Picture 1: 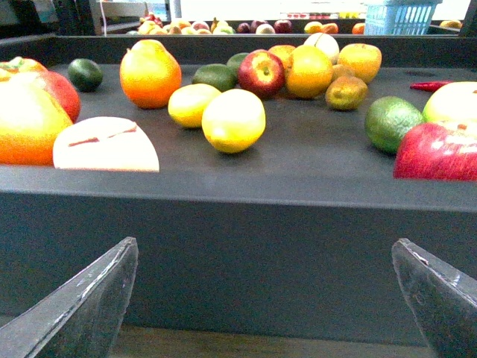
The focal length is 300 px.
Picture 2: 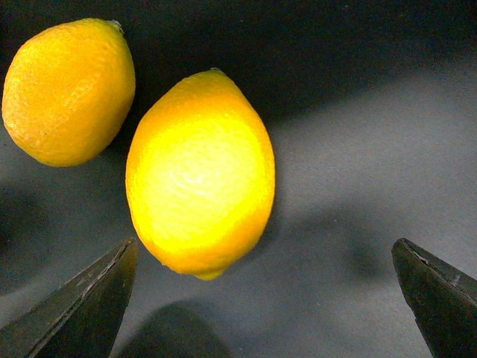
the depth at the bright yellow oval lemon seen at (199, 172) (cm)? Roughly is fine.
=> about 10 cm
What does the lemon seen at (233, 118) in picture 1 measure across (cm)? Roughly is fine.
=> about 8 cm
